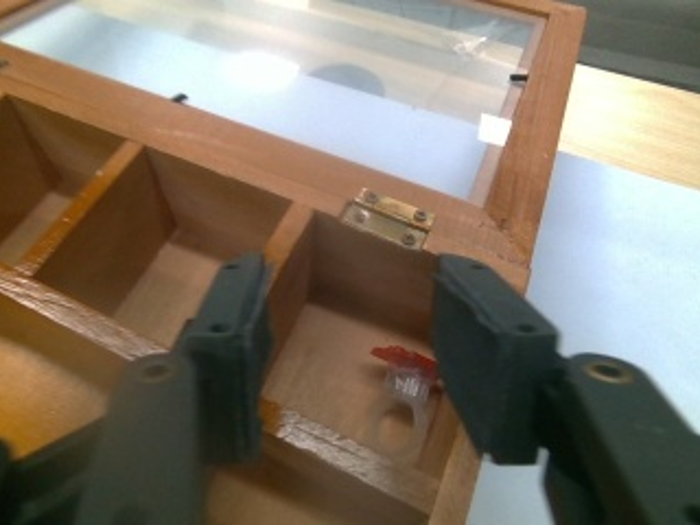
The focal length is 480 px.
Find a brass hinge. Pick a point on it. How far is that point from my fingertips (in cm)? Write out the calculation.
Where the fingertips would meet: at (345, 289), depth ≈ 11.2 cm
Brass hinge: at (381, 215), depth ≈ 14.5 cm
Forward = object depth - fingertip depth = 14.5 - 11.2 = 3.3 cm
Right of the fingertips ≈ 1.4 cm
Down from the fingertips ≈ -2.1 cm
Distance = sqrt(forward^2 + right^2 + down^2) = sqrt(3.3^2 + 1.4^2 + (-2.1)^2) = 4.2 cm
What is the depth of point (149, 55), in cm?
26.0
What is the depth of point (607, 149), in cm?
25.4
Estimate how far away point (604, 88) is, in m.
0.280
